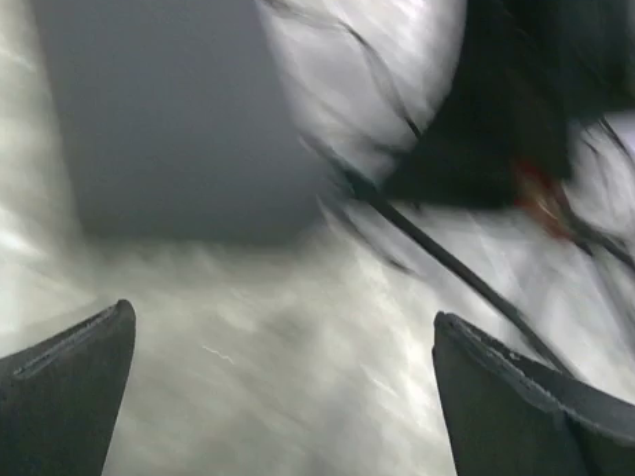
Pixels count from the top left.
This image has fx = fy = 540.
- What depth does the camera see the spot at (281, 252) at in meters? Answer in a sentence.
- In this image, the depth of the spot at (281, 252) is roughly 0.214 m.
- Which is the more distant of the spot at (28, 4) and the spot at (63, 383)? Answer in a sentence.
- Between the spot at (28, 4) and the spot at (63, 383), the one lying at greater depth is the spot at (28, 4).
- distance camera the spot at (535, 240)
(Unit: meters) Answer in a sentence.
- The camera sees the spot at (535, 240) at a depth of 0.355 m.
- Determine the distance from the spot at (204, 352) to the spot at (63, 383). (Unit: meters) Answer in a sentence.
- The distance of the spot at (204, 352) from the spot at (63, 383) is about 0.069 m.
- Does the spot at (204, 352) appear closer to the camera than the spot at (208, 101) in this picture?
- yes
- What's the depth to the spot at (550, 226) in meters? Answer in a sentence.
- Along the camera's viewing axis, the spot at (550, 226) is 0.191 m out.
- So how far is the spot at (535, 240) from the spot at (550, 226) in meters? Answer in a sentence.
- The Euclidean distance from the spot at (535, 240) to the spot at (550, 226) measures 0.174 m.
- what's the real distance the spot at (208, 101) to the spot at (28, 4)
(Unit: meters) Answer in a sentence.
- The real-world distance between the spot at (208, 101) and the spot at (28, 4) is approximately 0.075 m.
